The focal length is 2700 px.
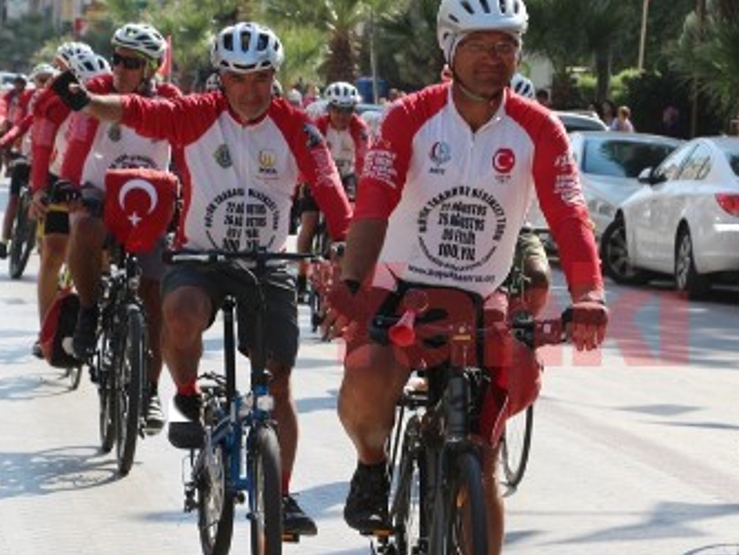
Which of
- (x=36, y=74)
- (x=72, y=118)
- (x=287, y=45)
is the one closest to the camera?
(x=72, y=118)

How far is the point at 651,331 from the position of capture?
21241 millimetres

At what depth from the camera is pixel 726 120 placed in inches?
1603

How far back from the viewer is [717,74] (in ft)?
117

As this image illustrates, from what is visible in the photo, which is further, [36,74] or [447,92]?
[36,74]

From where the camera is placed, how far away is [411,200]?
24.9 feet

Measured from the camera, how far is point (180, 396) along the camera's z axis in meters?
10.0

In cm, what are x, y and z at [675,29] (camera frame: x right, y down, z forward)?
(761, -615, 6701)

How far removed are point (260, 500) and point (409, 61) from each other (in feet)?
170

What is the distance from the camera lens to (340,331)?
7.93m

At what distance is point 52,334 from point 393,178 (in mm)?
6165

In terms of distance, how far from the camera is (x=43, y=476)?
1174cm

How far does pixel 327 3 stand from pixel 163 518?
54041 millimetres

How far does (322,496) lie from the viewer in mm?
11298

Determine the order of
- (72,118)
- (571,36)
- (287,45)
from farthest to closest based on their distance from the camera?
1. (287,45)
2. (571,36)
3. (72,118)

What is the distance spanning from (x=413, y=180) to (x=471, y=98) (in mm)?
289

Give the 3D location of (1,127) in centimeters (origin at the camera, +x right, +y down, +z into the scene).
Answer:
(-488, -199, 3619)

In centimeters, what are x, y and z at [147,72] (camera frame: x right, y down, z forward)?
(-105, -97, 1289)

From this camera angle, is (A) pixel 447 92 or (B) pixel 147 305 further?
(B) pixel 147 305

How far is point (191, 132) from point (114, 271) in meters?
3.16

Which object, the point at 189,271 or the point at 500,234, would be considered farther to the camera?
the point at 189,271

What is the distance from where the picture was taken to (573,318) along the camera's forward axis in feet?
22.6

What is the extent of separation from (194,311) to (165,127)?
684 millimetres
